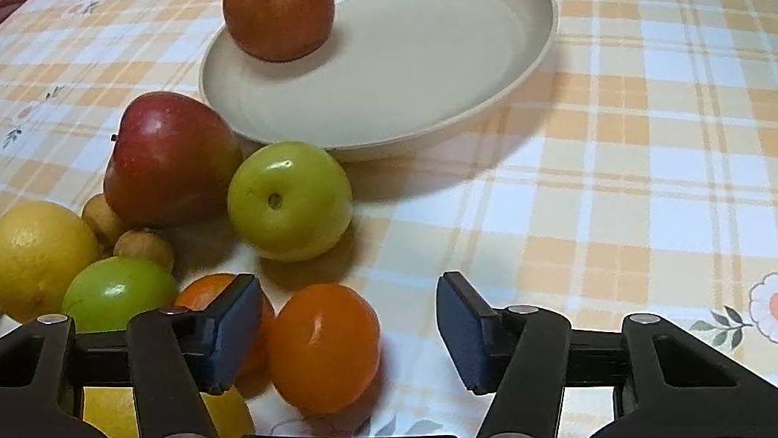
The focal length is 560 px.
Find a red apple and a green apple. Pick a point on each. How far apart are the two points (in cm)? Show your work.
Red apple: pixel (171, 159), depth: about 21.3 cm
Green apple: pixel (290, 200), depth: about 20.0 cm
Difference in the image plane: about 5.2 cm
Depth difference = 21.3 - 20.0 = 1.3 cm
Straight-line distance = sqrt(difference in the image plane^2 + depth difference^2) = sqrt(5.2^2 + 1.3^2) = 5.4 cm
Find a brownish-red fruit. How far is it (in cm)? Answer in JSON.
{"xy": [280, 4], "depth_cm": 29.5}
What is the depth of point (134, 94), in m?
0.355
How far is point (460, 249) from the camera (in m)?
0.211
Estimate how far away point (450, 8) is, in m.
0.324
